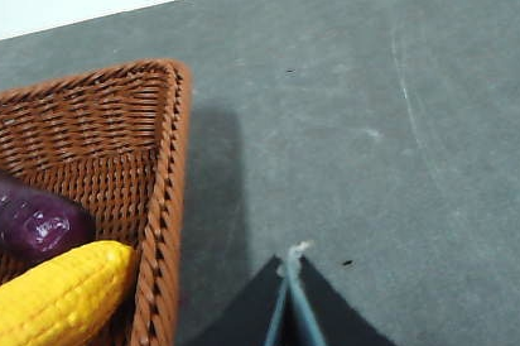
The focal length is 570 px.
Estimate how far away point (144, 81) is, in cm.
39.1
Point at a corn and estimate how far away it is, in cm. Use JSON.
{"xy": [1, 330], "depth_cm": 21.7}
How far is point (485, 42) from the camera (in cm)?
47.0
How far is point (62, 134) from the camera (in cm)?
39.6
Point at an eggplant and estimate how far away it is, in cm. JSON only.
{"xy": [24, 214], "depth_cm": 28.0}
